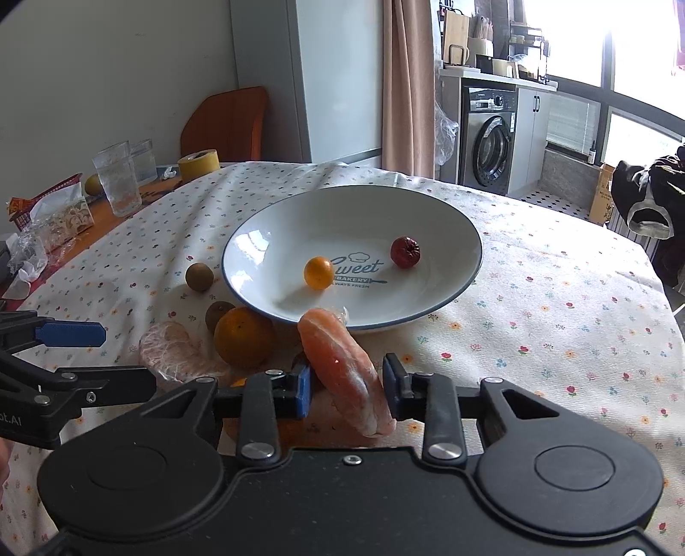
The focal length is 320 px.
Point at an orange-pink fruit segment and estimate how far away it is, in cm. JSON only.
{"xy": [341, 363], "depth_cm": 11.8}
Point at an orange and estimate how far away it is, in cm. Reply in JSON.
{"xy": [243, 335], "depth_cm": 18.2}
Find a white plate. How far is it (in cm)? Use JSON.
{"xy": [348, 224], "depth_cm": 31.4}
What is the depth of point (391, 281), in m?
0.253
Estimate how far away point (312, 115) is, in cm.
92.2
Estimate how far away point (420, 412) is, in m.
0.092
